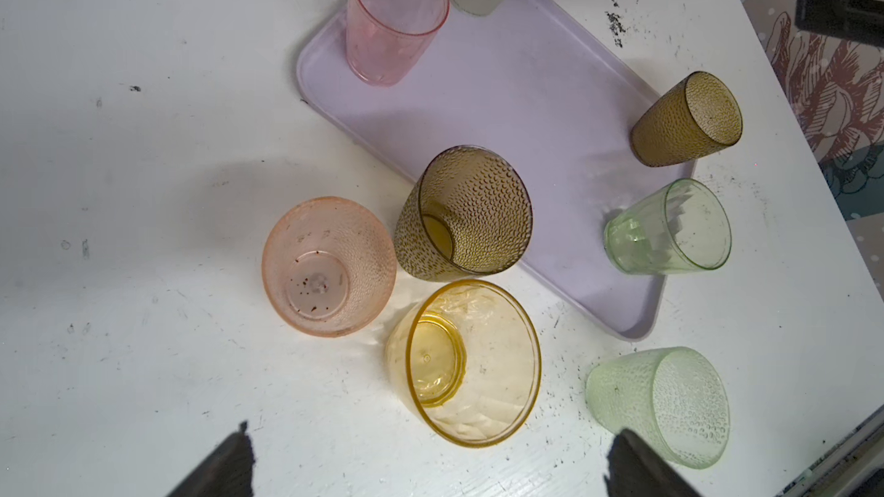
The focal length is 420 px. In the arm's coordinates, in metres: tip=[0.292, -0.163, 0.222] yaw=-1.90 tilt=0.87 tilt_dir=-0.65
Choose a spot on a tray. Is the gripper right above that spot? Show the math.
Tray: at (513, 109)
Spot straight below the gripper: (316, 403)
Gap right in the image ≈ 0.168 m
Gap up in the image ≈ 0.245 m
Image right, in the arm's axes = (cos(yaw), sin(yaw)) = (cos(-1.90), sin(-1.90)) = (-0.323, -0.946)
Image up, in the arm's axes = (-sin(yaw), cos(yaw)) = (0.946, -0.323)
Move = gap right × image right + gap up × image up = 0.168 × (-0.323, -0.946) + 0.245 × (0.946, -0.323) = (0.178, -0.238) m
Goal = tip + move = (0.292, -0.163) + (0.178, -0.238) = (0.470, -0.401) m
Distance to move = √(0.178² + (-0.238)²) = 0.297 m
Lined up (within 0.02 m)? 0.297 ≥ 0.02, so no
